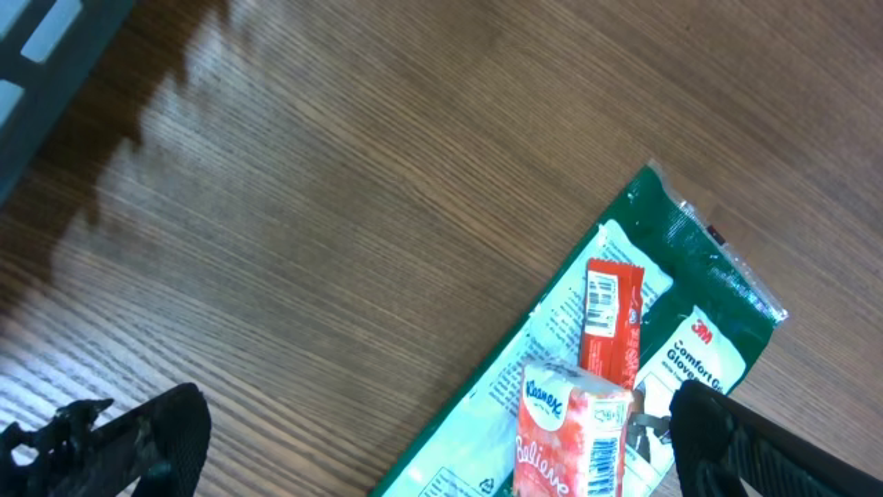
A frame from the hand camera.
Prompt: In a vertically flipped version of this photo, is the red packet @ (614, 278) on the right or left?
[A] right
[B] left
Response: A

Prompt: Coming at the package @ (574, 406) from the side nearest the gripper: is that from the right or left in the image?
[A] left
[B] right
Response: A

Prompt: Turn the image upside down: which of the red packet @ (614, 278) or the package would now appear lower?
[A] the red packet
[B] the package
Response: A

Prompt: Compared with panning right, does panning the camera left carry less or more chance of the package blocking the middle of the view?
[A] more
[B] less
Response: B

